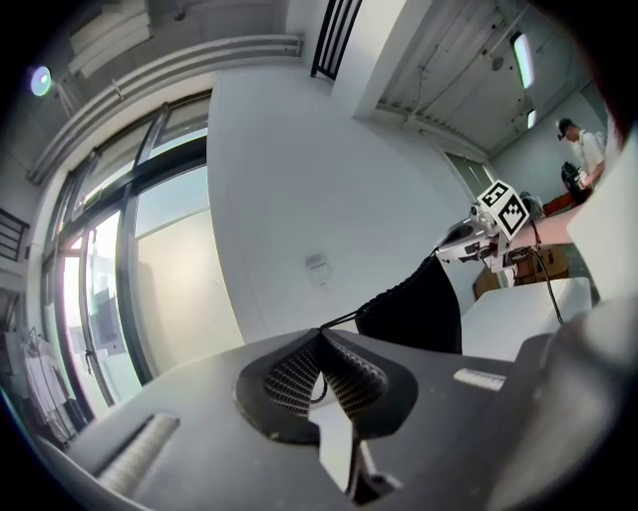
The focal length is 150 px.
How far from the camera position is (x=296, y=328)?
0.56 metres

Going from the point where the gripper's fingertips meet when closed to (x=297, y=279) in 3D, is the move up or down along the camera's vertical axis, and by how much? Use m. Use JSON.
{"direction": "down", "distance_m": 0.055}

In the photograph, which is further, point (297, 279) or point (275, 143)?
point (275, 143)

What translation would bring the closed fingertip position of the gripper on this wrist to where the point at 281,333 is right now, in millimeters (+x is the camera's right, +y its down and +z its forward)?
(-154, 262, 431)

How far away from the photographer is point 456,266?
33.35 inches

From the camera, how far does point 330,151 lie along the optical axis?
2.814 ft

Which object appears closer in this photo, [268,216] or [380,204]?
[268,216]

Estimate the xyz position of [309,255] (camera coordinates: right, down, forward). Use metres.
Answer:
(-0.041, 0.005, 0.653)

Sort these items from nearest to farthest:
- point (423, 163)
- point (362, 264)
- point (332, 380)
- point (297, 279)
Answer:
point (332, 380), point (297, 279), point (362, 264), point (423, 163)

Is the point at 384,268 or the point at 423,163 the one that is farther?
the point at 423,163

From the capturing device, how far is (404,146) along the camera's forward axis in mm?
1123

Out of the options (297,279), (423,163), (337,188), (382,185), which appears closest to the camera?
(297,279)

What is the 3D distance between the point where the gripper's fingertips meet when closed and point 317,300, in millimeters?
517

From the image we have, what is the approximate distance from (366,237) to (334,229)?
171 millimetres

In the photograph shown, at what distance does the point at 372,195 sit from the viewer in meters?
0.82

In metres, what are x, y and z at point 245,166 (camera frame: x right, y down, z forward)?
(-0.398, -0.479, 0.703)

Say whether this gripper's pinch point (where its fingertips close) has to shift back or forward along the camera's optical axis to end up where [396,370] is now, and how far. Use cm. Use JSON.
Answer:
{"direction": "back", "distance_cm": 5.8}

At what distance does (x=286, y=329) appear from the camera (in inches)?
21.62

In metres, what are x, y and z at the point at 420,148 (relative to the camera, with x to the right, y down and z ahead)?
(1.079, -1.127, 1.223)

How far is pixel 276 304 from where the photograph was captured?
0.57 metres

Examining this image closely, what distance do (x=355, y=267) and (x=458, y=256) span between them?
1.543 feet

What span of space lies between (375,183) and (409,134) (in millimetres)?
1192

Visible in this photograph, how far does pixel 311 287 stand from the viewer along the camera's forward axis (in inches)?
24.27

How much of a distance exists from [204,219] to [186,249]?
0.25 m

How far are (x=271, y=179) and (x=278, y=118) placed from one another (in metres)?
0.65

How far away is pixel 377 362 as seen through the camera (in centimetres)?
5.9

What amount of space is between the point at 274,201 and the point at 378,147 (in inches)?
37.62
